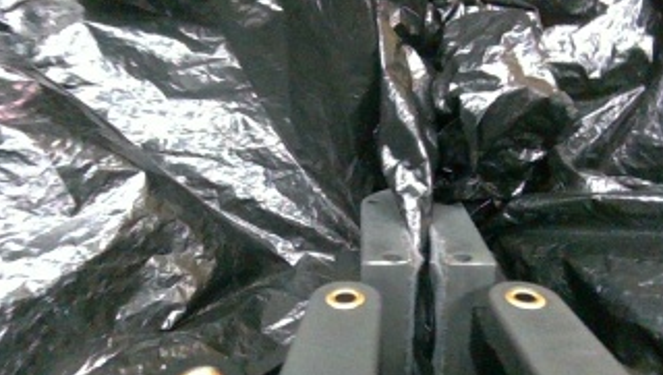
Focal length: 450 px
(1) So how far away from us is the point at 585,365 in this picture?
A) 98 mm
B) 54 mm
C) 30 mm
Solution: B) 54 mm
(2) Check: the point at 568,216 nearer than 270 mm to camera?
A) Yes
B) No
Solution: A) Yes
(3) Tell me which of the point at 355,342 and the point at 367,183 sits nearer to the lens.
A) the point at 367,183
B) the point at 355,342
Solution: B) the point at 355,342
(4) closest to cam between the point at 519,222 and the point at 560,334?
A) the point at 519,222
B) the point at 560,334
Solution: B) the point at 560,334
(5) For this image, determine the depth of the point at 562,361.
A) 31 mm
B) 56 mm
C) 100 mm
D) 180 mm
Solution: B) 56 mm
